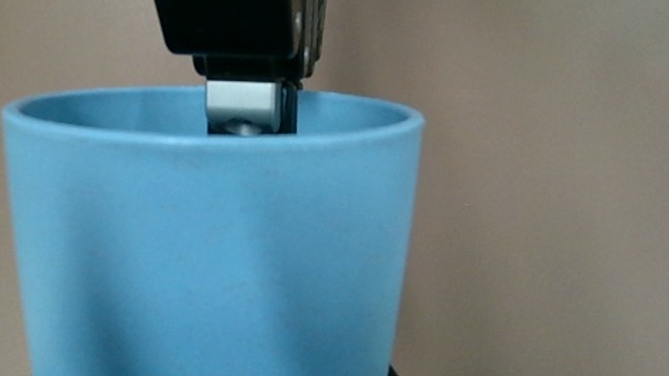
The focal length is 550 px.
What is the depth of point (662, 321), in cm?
47.1
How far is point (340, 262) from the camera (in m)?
0.090
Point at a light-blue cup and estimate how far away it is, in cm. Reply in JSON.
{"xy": [210, 278], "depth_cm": 8.3}
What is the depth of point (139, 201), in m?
0.080
